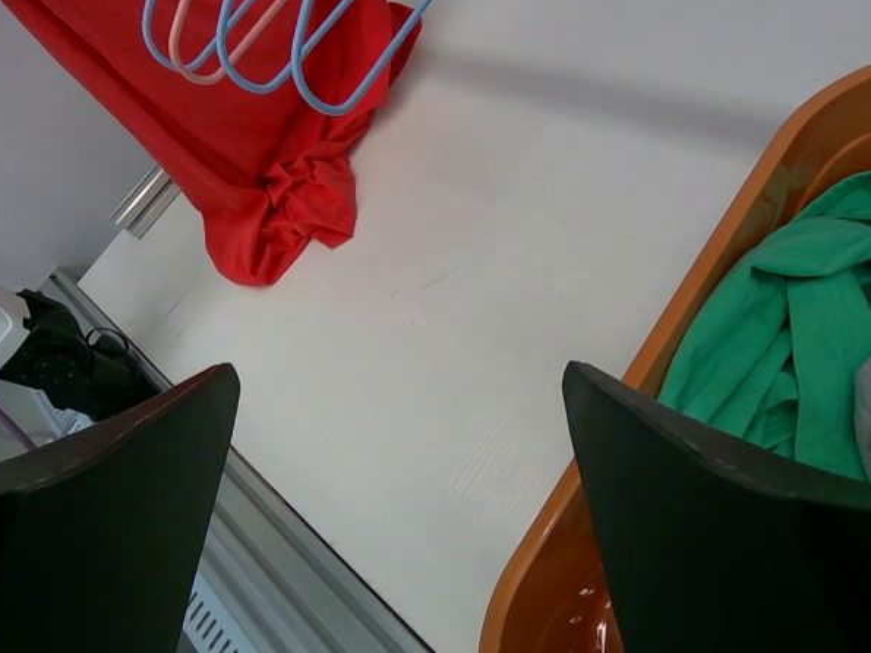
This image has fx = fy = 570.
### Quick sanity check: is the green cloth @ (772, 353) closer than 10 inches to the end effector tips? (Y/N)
Y

